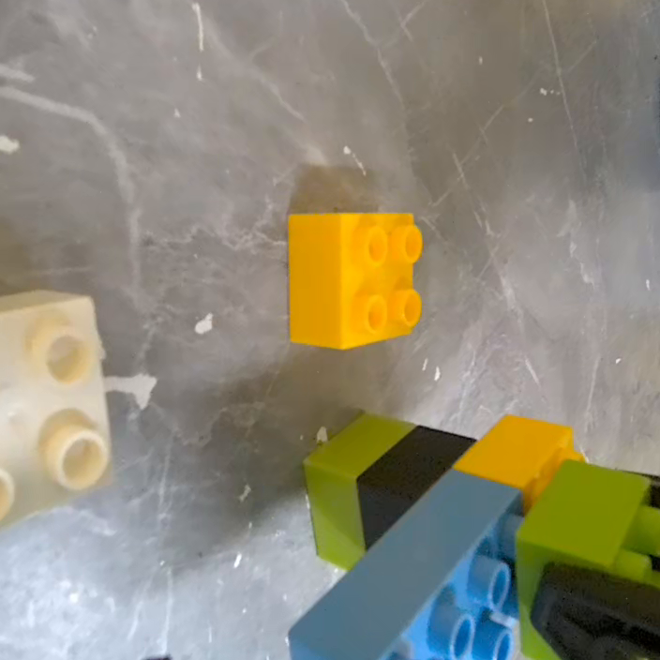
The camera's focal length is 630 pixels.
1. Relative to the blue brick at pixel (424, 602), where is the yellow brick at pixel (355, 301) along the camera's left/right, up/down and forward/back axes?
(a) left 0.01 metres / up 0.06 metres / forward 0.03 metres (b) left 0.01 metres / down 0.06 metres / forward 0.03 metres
a
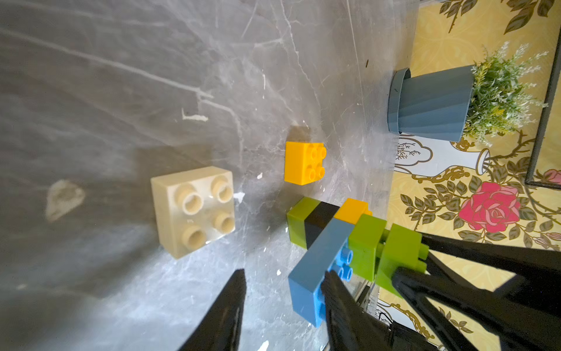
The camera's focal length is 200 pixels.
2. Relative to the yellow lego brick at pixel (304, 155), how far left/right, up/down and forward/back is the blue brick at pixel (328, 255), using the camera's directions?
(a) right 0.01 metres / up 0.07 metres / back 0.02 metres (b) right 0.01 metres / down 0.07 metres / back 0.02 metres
b
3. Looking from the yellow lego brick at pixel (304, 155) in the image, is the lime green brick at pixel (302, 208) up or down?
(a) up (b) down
b
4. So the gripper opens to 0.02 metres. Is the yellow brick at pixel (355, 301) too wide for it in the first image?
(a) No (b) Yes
b
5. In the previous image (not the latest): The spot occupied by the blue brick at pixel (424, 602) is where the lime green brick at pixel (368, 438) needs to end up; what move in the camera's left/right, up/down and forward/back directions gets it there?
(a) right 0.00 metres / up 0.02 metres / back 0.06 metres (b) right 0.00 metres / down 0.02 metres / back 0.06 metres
b
